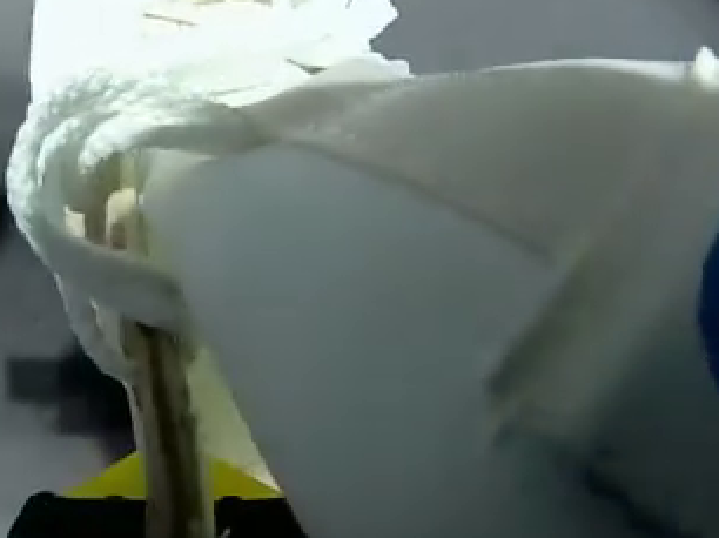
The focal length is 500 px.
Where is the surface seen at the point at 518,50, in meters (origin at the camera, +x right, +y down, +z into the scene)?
(0.074, -0.090, 0.193)

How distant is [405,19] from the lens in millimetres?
180

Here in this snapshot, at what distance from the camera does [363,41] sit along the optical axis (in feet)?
0.554

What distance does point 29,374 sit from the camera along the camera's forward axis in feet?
0.457

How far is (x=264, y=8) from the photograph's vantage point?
15.9 centimetres

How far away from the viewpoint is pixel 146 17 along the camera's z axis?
0.146m

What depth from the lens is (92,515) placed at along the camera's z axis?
7.2 cm

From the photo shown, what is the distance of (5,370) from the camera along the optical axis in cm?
13.7

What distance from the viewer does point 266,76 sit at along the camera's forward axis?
157 mm

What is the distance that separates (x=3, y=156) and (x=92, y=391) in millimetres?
91

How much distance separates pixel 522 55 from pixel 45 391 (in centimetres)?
22.9

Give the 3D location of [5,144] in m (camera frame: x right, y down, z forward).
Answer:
(-0.122, -0.046, 0.140)

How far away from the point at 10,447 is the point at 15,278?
6.3 cm

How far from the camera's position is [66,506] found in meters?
0.072

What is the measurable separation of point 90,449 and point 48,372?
0.102ft

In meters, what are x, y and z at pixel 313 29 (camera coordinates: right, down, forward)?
(-0.012, -0.084, 0.162)

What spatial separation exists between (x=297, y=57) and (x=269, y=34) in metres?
0.013
